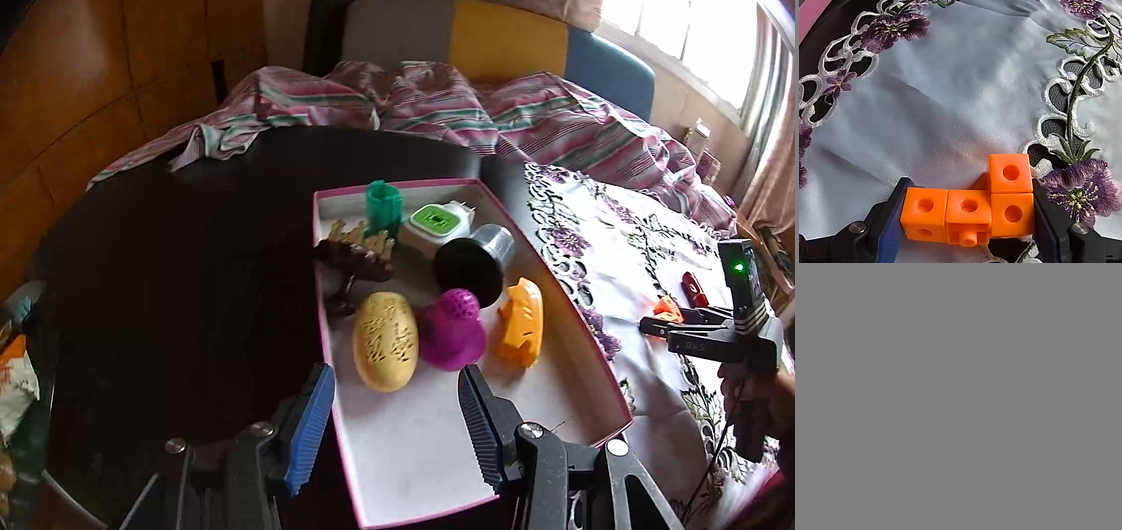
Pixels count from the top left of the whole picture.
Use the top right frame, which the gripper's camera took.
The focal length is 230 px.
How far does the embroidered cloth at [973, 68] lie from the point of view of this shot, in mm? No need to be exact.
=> I'd estimate 158 mm.
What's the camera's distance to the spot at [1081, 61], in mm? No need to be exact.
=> 164 mm.
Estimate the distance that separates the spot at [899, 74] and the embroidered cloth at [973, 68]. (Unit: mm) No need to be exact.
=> Looks like 52 mm.
